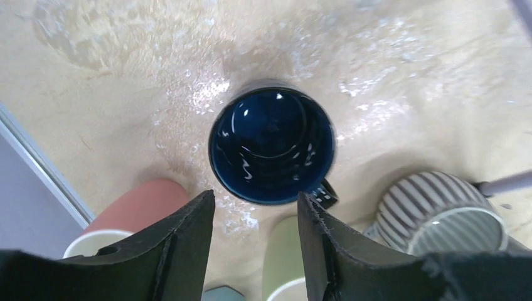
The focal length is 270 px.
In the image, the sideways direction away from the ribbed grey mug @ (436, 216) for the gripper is left.
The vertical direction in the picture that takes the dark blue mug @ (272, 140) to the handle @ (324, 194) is down.
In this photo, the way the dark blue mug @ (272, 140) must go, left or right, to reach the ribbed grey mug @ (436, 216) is right.
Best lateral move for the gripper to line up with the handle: right.
